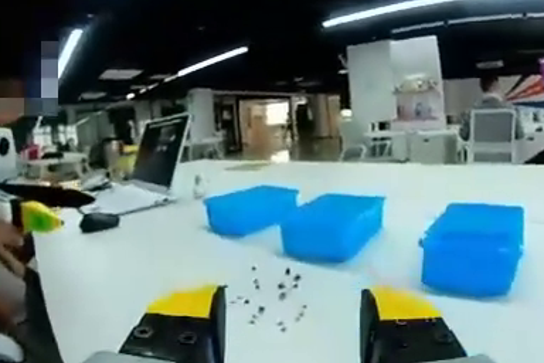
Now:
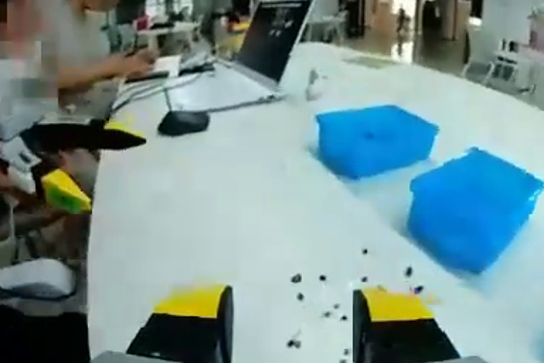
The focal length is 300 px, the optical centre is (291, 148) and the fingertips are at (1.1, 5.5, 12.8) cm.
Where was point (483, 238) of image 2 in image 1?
[342, 241]
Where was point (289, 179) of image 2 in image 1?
[191, 246]
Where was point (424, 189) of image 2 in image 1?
[289, 224]
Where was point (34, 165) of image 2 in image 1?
[12, 199]
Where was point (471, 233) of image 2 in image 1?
[331, 240]
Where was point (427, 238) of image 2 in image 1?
[299, 253]
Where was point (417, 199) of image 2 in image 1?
[284, 231]
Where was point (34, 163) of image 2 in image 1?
[11, 198]
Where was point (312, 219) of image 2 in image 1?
[212, 261]
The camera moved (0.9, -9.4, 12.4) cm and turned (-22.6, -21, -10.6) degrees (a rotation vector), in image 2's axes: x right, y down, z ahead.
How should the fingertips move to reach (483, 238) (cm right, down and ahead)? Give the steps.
Same point in image 1: (342, 241)
Lens distortion: too large to triangulate
Depth by eye ≈ 22.1 cm
Right of the camera ≈ 17.3 cm
Down from the camera ≈ 8.1 cm
From the fingertips = (right, down, depth) - fingertips = (17.3, 8.1, 22.1) - (1.1, 5.5, 12.8) = (16.2, 2.6, 9.3) cm
Between the fingers? no
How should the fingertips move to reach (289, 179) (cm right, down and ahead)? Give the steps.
Same point in image 1: (191, 246)
Lens distortion: too large to triangulate
Depth by eye ≈ 39.6 cm
Right of the camera = (x - centre x) * depth / focal length = (289 - 291) * 39.6 / 300 = -0.3 cm
Down from the camera = (y - centre y) * depth / focal length = (179 - 148) * 39.6 / 300 = 4.1 cm
From the fingertips = (right, down, depth) - fingertips = (-0.3, 4.1, 39.6) - (1.1, 5.5, 12.8) = (-1.4, -1.4, 26.8) cm
Between the fingers? no
